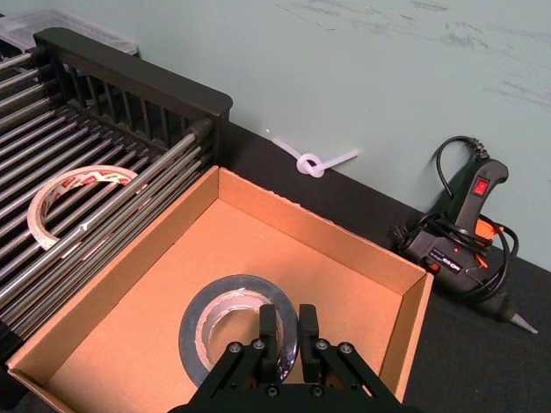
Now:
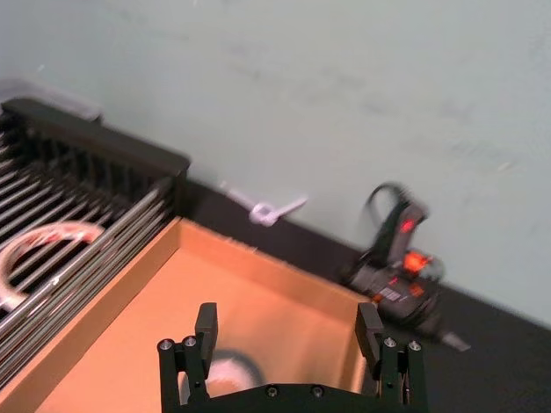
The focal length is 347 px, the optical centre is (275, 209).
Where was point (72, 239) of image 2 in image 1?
[108, 183]
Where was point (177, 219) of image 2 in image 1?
[216, 167]
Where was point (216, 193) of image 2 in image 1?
[258, 140]
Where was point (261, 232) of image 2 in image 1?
[306, 185]
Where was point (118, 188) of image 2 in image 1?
[155, 131]
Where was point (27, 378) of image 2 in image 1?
[60, 324]
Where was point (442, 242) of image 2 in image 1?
[518, 210]
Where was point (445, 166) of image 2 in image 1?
[539, 117]
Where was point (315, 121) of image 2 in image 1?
[379, 58]
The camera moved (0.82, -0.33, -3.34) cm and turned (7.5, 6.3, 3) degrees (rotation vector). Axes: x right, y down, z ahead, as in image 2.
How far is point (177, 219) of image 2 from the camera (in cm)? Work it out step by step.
In image 1: (216, 167)
Lens distortion: small
With the camera's turn undone = (216, 167) rotated by (-7.5, -6.3, -3) degrees = (175, 216)
Disparity in y = 216 − 219 = -3 px, too small to triangulate
Estimated depth ≈ 33.5 cm
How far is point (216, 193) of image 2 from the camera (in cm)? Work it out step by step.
In image 1: (258, 140)
Lens distortion: small
With the camera's turn undone = (258, 140) rotated by (-7.5, -6.3, -3) degrees = (218, 188)
Disparity in y = 188 − 193 = -5 px, too small to triangulate
Estimated depth ≈ 43.7 cm
